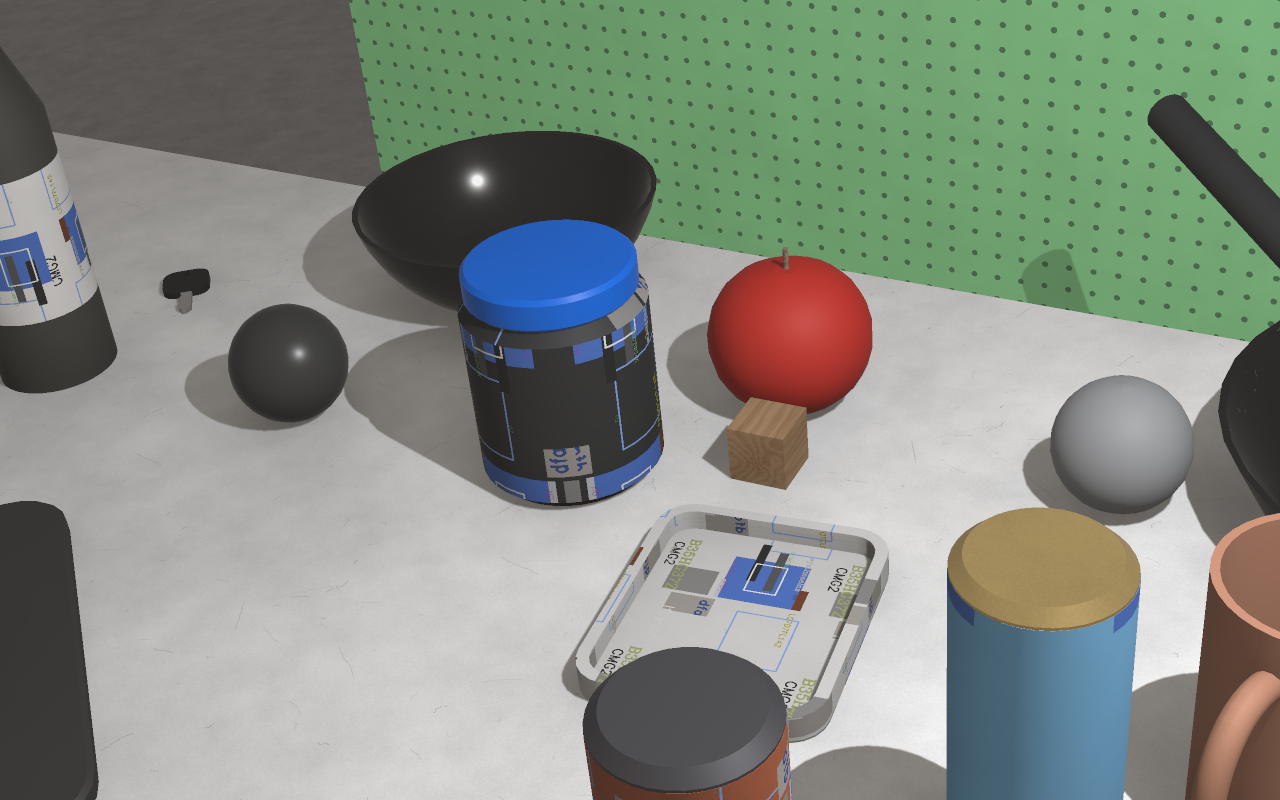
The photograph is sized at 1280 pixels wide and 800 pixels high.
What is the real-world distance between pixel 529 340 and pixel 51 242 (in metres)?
0.286

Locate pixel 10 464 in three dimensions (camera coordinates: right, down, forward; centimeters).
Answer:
(-30.1, 3.1, 82.2)

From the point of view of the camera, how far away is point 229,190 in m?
1.065

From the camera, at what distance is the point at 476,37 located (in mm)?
1392

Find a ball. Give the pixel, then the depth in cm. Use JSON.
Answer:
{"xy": [1122, 444], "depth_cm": 67.5}

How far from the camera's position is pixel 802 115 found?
1277 millimetres

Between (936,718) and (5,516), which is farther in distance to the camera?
(5,516)

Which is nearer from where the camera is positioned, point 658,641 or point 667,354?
point 658,641

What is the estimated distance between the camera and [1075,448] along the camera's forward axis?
685 mm

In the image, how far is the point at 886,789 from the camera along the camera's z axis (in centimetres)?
59.3

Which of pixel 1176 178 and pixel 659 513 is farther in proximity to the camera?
pixel 1176 178

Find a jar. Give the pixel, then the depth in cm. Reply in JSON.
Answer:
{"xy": [561, 361], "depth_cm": 70.4}

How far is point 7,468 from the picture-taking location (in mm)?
819

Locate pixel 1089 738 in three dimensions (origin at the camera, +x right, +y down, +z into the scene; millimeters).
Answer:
(127, 96, 485)

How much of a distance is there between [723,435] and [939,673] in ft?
0.606

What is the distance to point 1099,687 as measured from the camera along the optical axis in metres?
0.475

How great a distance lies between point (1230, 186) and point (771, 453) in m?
0.271

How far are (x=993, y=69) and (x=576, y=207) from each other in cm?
37.7

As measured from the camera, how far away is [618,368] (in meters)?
0.717
